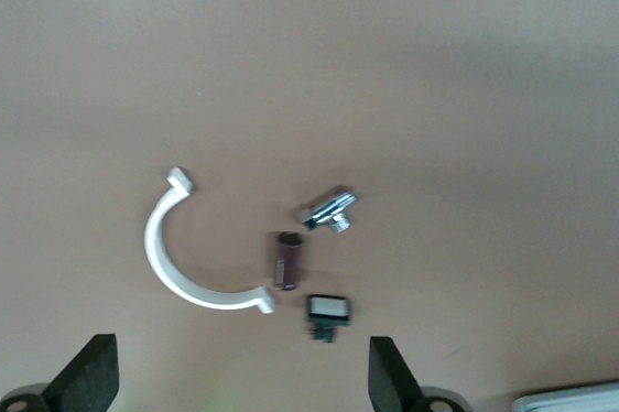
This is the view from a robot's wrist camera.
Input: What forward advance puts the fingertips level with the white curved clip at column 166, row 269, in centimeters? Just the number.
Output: 33.2
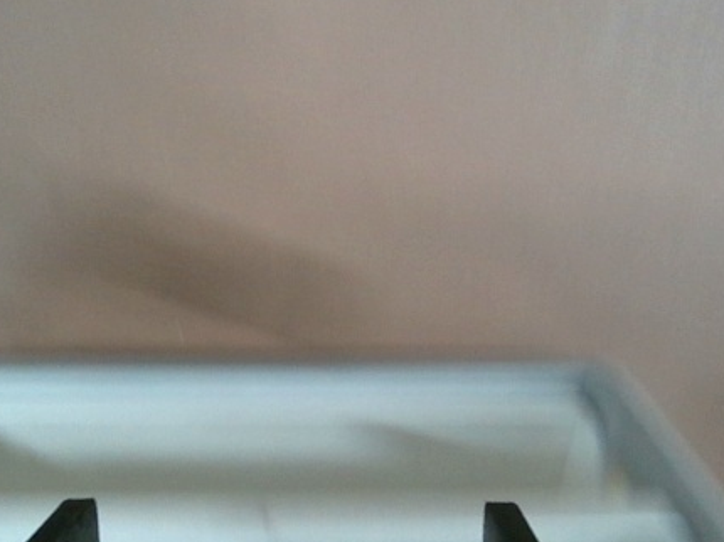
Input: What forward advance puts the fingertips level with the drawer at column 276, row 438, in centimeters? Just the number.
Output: 9.0
